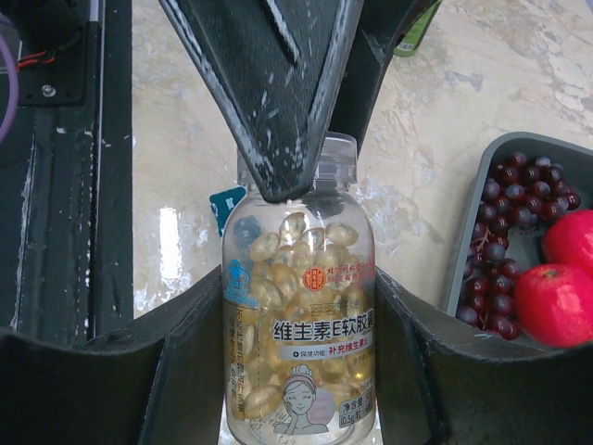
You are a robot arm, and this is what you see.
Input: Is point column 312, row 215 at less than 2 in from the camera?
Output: No
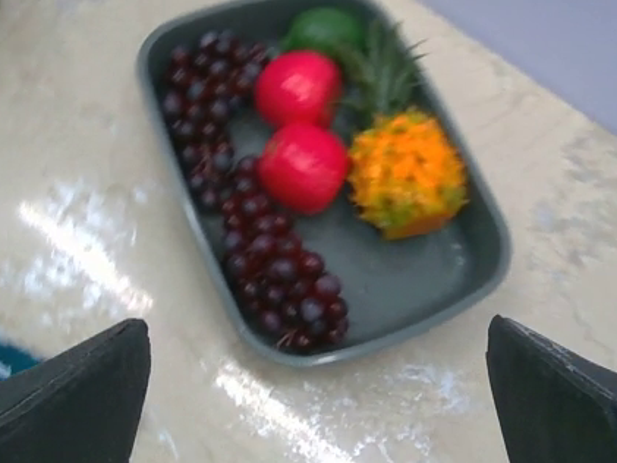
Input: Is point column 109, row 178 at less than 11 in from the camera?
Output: No
